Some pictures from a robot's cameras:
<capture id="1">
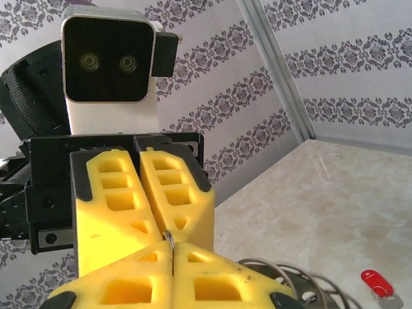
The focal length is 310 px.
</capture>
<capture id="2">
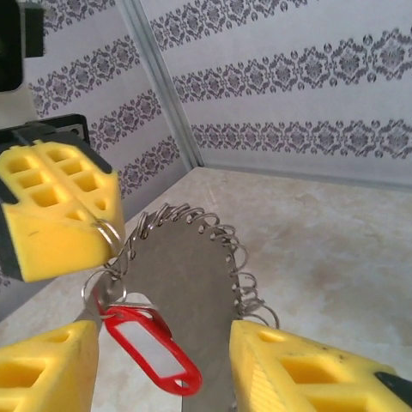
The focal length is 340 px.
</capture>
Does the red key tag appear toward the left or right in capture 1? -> right
